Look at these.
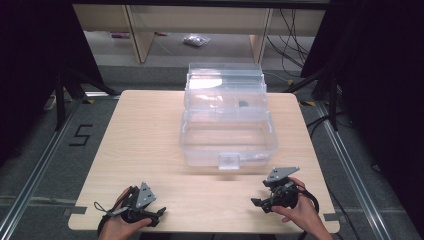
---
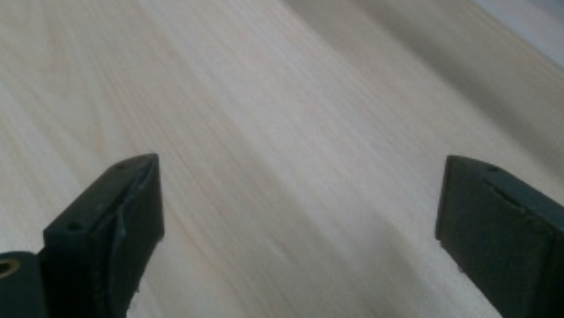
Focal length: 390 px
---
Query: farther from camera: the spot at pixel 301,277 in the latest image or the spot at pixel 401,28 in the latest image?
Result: spot at pixel 401,28 in the latest image
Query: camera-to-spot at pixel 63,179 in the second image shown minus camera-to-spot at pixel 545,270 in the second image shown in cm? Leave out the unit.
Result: 7.3
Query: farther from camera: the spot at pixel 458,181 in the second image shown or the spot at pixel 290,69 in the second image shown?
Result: spot at pixel 290,69 in the second image shown
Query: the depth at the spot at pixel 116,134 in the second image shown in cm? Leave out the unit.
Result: 14.7
